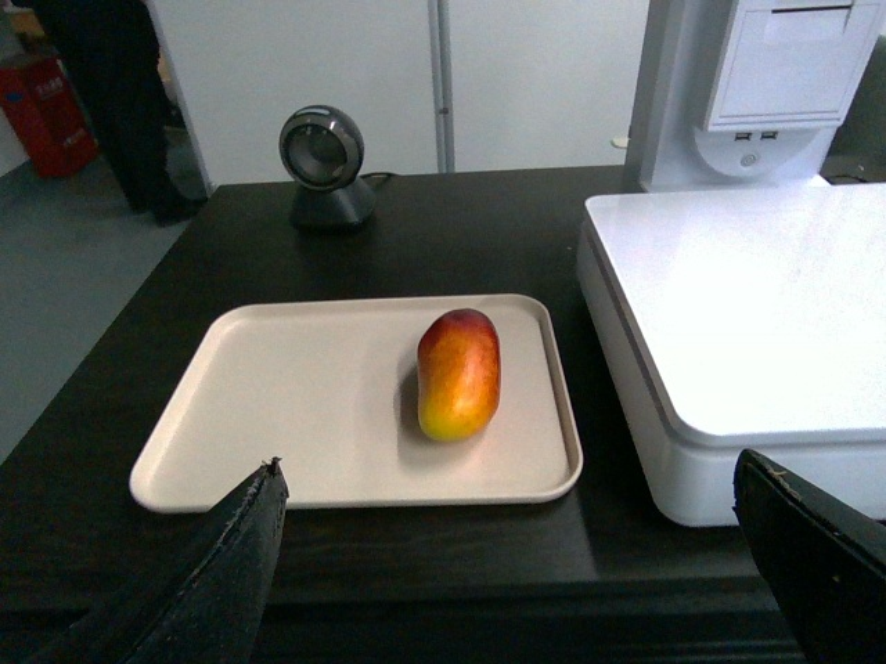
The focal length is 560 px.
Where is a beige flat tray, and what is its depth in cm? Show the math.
Location: (306, 401)
Endpoints: (166, 408), (568, 397)
Size in the image = √((568 - 166)² + (408 - 397)²) = 402 px
Real size ≈ 30.4 cm
Distance from the camera = focal length · real size / size in the image = 560 · 30.4 / 402 = 42.3 cm
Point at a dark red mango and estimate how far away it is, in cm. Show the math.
Location: (457, 375)
Endpoints: (417, 375), (501, 375)
Size in the image = 501 - 417 = 84 px
Real size ≈ 5.9 cm
Distance from the camera = focal length · real size / size in the image = 560 · 5.9 / 84 = 39.3 cm
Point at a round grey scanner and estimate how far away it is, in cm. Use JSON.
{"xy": [328, 166], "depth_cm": 63.2}
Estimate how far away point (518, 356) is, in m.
0.46
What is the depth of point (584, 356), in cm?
46.1
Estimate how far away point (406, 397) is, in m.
0.43
